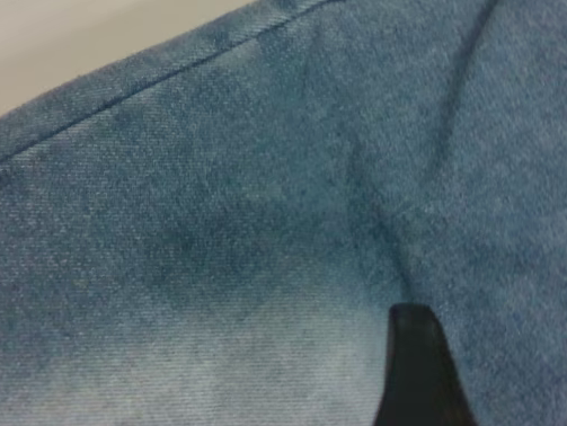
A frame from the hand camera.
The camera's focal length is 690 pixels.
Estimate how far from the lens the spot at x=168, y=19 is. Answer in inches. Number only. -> 9.5
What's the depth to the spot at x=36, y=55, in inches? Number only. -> 9.3
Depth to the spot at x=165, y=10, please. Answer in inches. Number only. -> 9.5
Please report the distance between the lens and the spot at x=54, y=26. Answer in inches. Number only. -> 9.4
